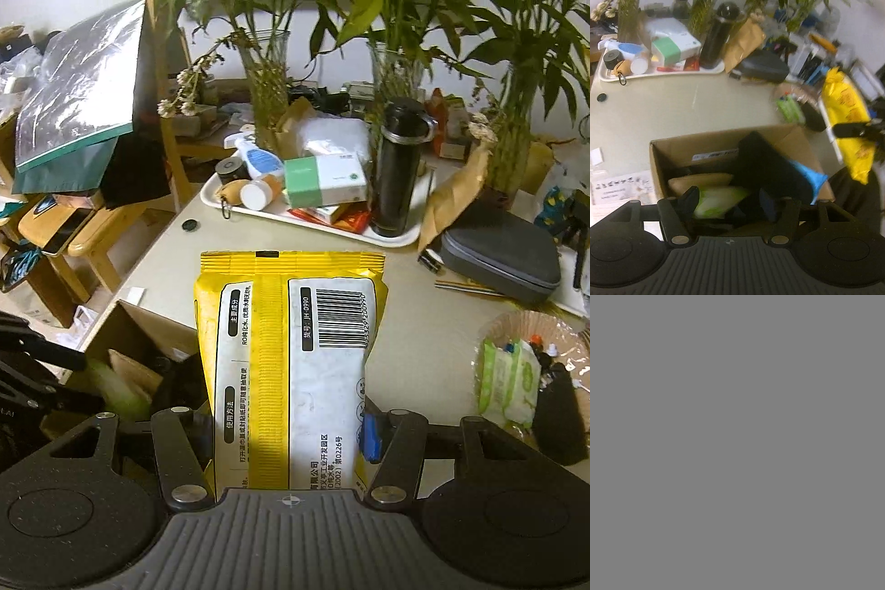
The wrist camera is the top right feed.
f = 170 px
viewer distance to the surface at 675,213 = 0.08 metres
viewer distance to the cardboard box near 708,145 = 0.23 metres
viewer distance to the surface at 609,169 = 0.27 metres
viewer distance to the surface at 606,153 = 0.28 metres
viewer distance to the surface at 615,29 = 0.44 metres
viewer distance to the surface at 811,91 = 0.59 metres
